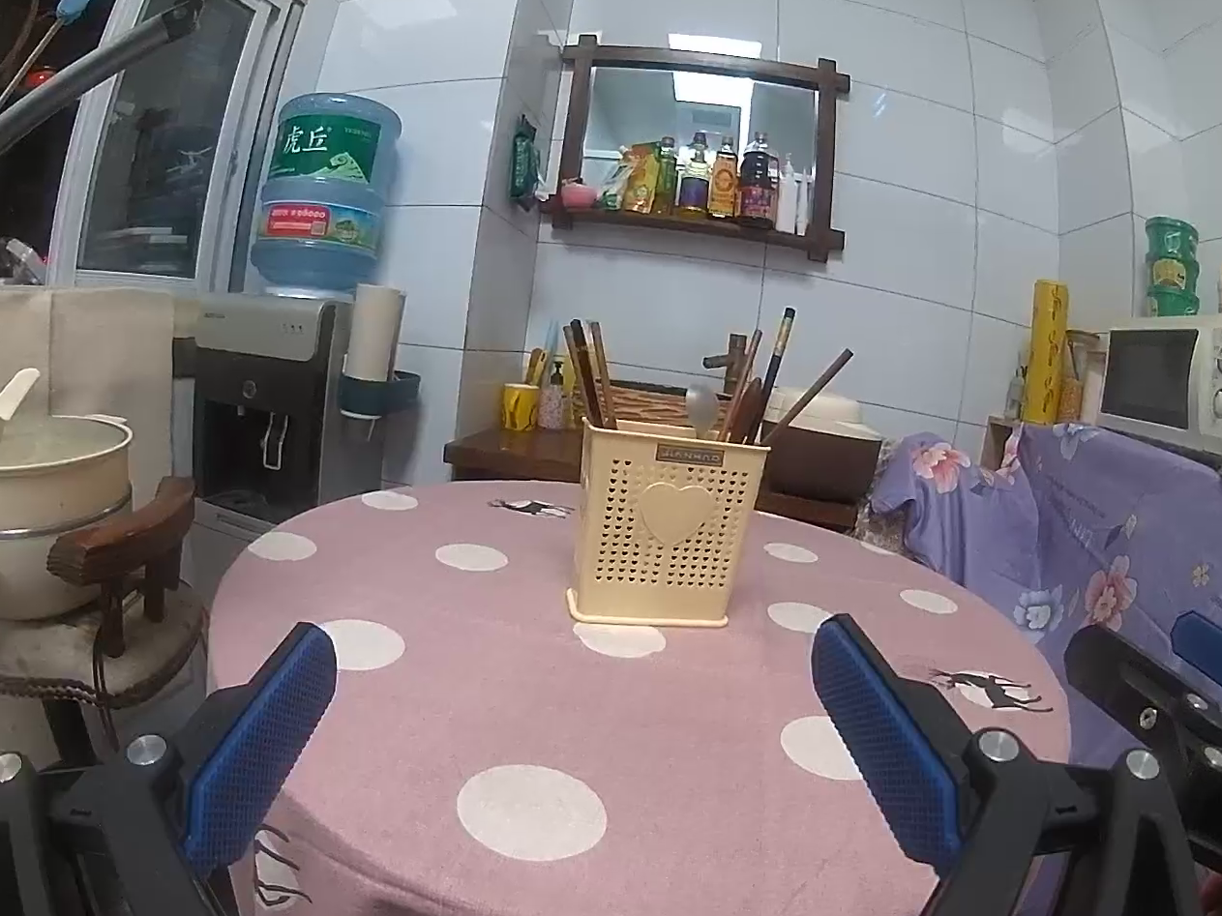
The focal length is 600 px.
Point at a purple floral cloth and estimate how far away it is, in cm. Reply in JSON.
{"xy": [995, 536], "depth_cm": 90.5}
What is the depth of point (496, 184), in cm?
115.5
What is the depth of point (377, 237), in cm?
108.7
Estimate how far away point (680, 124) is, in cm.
137.9
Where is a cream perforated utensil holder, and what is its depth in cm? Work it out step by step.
Position in the image: (667, 496)
Edge pixels: (580, 518), (744, 535)
Size in the image = √((744 - 580)² + (535 - 518)²) = 165 px
True size ≈ 13.1 cm
Depth = focal length · true size / size in the image = 600 · 13.1 / 165 = 47.6 cm
